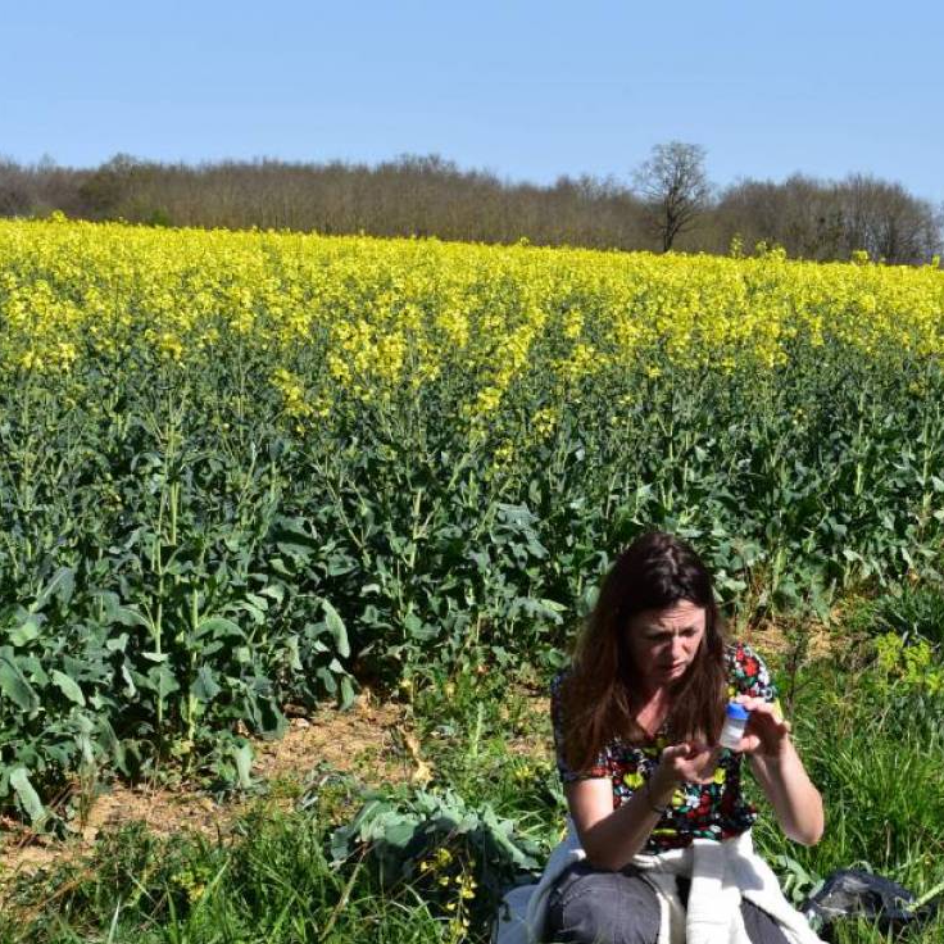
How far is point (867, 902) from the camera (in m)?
3.961
